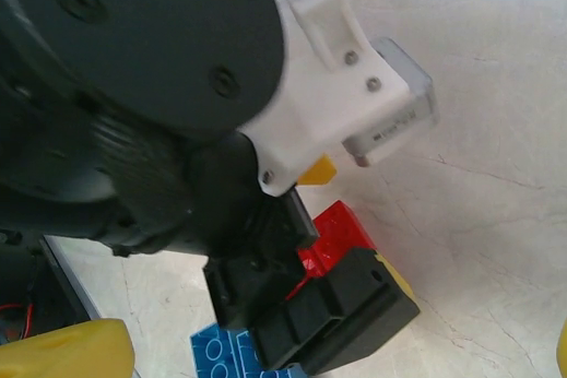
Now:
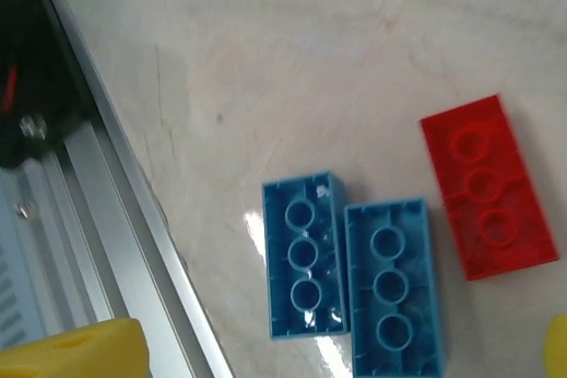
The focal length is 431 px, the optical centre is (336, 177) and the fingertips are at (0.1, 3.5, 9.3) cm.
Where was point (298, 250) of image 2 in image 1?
[217, 373]
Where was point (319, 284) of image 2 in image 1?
out of view
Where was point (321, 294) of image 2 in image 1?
out of view
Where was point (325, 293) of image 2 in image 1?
out of view
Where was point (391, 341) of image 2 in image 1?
out of view
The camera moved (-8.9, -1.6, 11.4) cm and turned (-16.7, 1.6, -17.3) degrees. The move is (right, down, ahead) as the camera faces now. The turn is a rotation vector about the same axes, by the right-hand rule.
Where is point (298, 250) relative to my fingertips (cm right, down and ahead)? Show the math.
Same point in image 1: (217, 373)
Lens distortion: small
Corrected for the turn = (217, 373) rotated by (16.7, -1.6, 17.3) degrees = (181, 197)
Disparity in x = 181 - 298 = -117 px
Pixels from centre = 181 - 336 = -155 px
Depth = (focal length * move right - pixels from centre * move ahead) / disparity = (431 * (-8.9) - (-155) * 11.4) / (-117) = (-3835.9 - (-1767)) / (-117) = -2068.9 / (-117) = 17.7 cm
Right of the camera = (x - centre x) * depth / focal length = (298 - 336) * 17.7 / 431 = -1.6 cm
Down from the camera = (y - centre y) * depth / focal length = (250 - 177) * 17.7 / 431 = 3.0 cm
Offset = (right, down, depth) - fingertips = (-1.6, 3.0, 17.7) - (0.1, 3.5, 9.3) = (-1.7, -0.5, 8.4) cm
Would closing now pinch that exact spot? no
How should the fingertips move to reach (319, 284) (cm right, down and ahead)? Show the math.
Same point in image 1: out of view, so can't triangulate
Depth by eye ~ 16.6 cm
Right of the camera = (x - centre x) * depth / focal length = (319 - 336) * 16.6 / 431 = -0.7 cm
Down from the camera = (y - centre y) * depth / focal length = (284 - 177) * 16.6 / 431 = 4.1 cm
Offset = (right, down, depth) - fingertips = (-0.7, 4.1, 16.6) - (0.1, 3.5, 9.3) = (-0.8, 0.6, 7.3) cm
Would closing now pinch that exact spot? no
